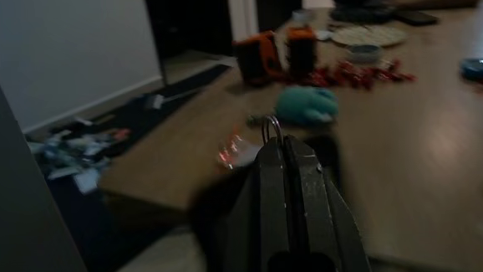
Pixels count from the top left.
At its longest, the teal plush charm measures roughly 4 inches.
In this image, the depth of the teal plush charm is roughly 21 inches.
